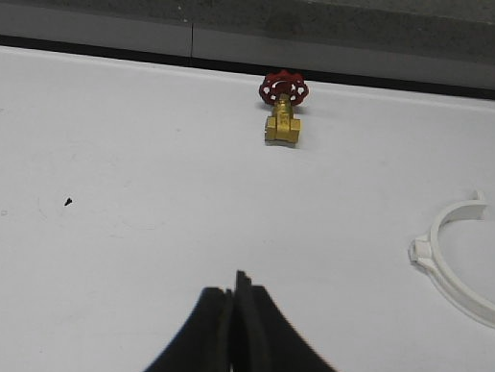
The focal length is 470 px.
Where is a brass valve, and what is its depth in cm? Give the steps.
Pixel: (283, 90)
Edges: (279, 139), (285, 70)
Apparent size = sqrt((285 - 279)**2 + (139 - 70)**2) = 69 px
Physical size ~ 7.1 cm
Distance from the camera = focal length * physical size / apparent size = 470 * 7.1 / 69 = 48.4 cm
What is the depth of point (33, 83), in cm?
51.0
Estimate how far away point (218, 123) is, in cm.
49.7
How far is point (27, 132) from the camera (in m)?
0.46
